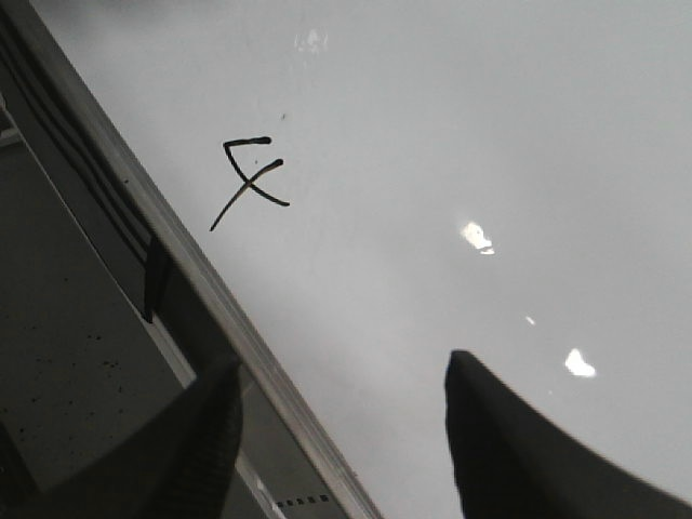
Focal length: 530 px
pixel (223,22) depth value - 34.1 centimetres
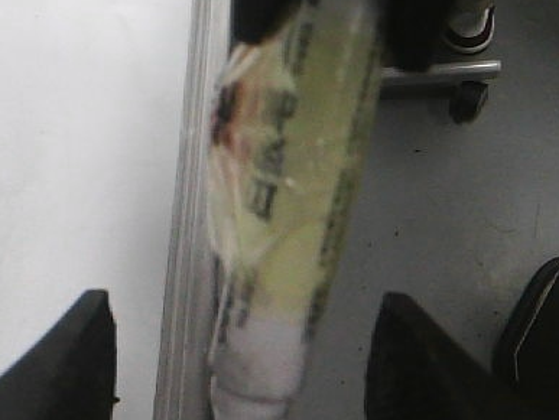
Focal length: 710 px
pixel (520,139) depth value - 114.0 centimetres
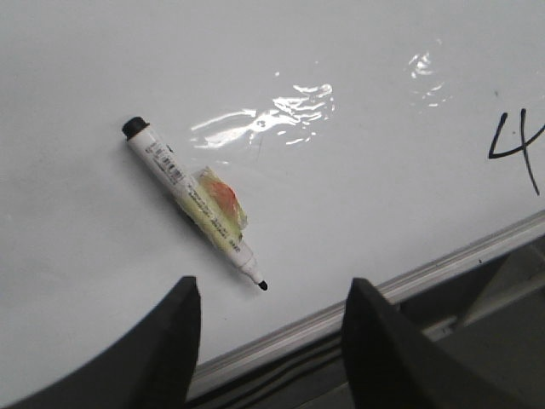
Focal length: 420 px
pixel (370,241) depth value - 30.4 centimetres
